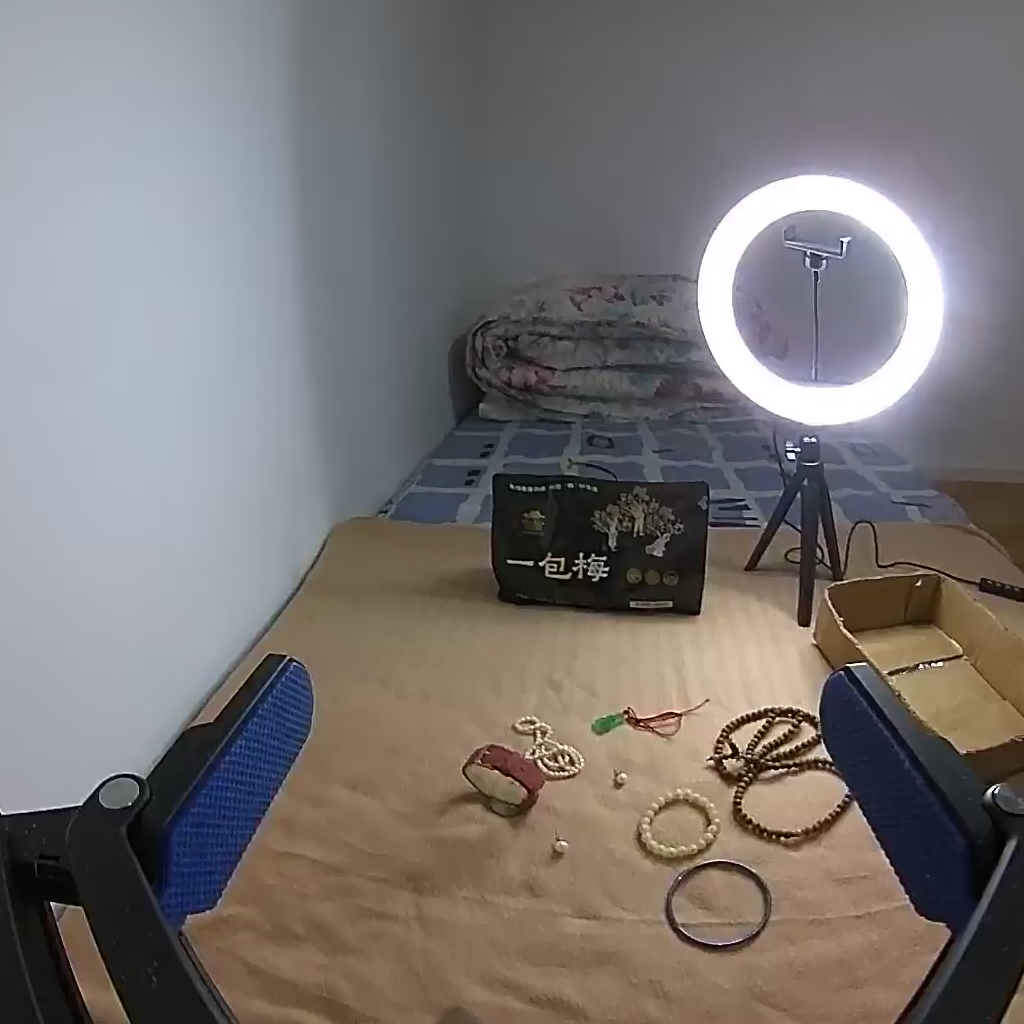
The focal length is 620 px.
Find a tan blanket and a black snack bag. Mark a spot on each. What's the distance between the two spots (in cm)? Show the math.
Tan blanket: at (383, 902), depth ≈ 33.1 cm
Black snack bag: at (571, 541), depth ≈ 66.8 cm
Gap across the image ≈ 25.5 cm
Depth gap = 66.8 - 33.1 = 33.7 cm
Distance = √(gap across the image² + depth gap²) = √(25.5² + 33.7²) = 42.3 cm
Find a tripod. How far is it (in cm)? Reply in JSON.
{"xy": [805, 483], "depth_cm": 64.5}
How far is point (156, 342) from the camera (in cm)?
45.4
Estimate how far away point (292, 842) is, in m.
0.37
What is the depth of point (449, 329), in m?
1.37
